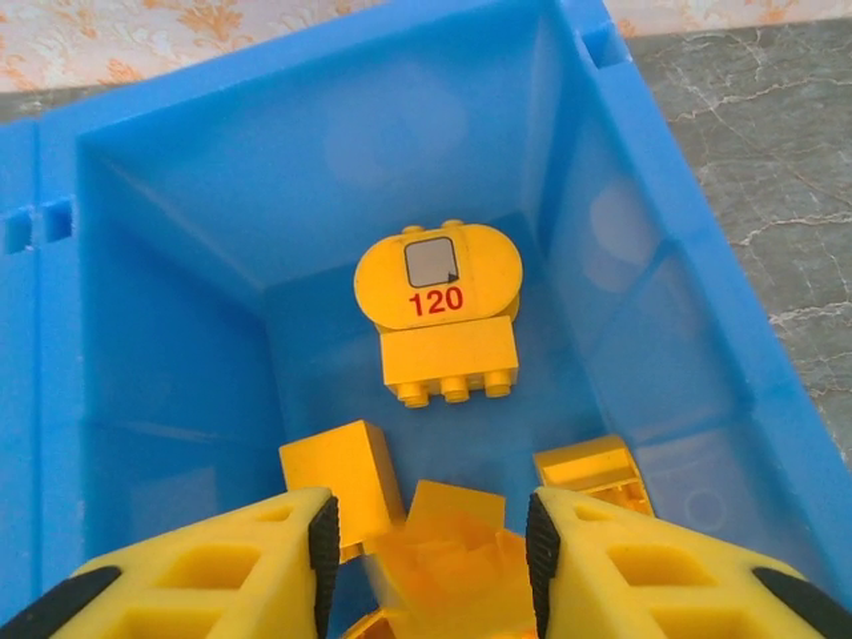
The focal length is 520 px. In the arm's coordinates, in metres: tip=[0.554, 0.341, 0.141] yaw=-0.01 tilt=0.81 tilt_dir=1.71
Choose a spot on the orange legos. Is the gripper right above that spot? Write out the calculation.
Orange legos: pixel (449, 340)
Going straight down, the gripper lands at: (473, 507)
Gap right in the picture ≈ -0.006 m
Gap up in the picture ≈ 0.057 m
Picture right, in the arm's axes = (cos(yaw), sin(yaw)) = (cos(-0.01), sin(-0.01)) = (1.000, -0.010)
Picture up, in the arm's axes = (-sin(yaw), cos(yaw)) = (0.010, 1.000)
Move = gap right * picture right + gap up * picture up = -0.006 * (1.000, -0.010) + 0.057 * (0.010, 1.000) = (-0.005, 0.057) m
New position = tip + move = (0.554, 0.341) + (-0.005, 0.057) = (0.549, 0.398) m
Length of the move = sqrt((-0.005)^2 + 0.057^2) = 0.057 m
Lined up (within 0.02 m)? 0.057 >= 0.02, so no
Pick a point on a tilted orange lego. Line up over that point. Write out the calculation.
Tilted orange lego: pixel (446, 546)
Going straight down, the gripper lands at: (473, 507)
Gap right in the picture ≈ -0.006 m
Gap up in the picture ≈ -0.010 m
Picture right, in the arm's axes = (cos(yaw), sin(yaw)) = (cos(-0.01), sin(-0.01)) = (1.000, -0.010)
Picture up, in the arm's axes = (-sin(yaw), cos(yaw)) = (0.010, 1.000)
Move = gap right * picture right + gap up * picture up = -0.006 * (1.000, -0.010) + (-0.010) * (0.010, 1.000) = (-0.006, -0.010) m
New position = tip + move = (0.554, 0.341) + (-0.006, -0.010) = (0.548, 0.331) m
Length of the move = sqrt((-0.006)^2 + (-0.010)^2) = 0.012 m
Lined up already (within 0.02 m)? 0.012 < 0.02, so yes
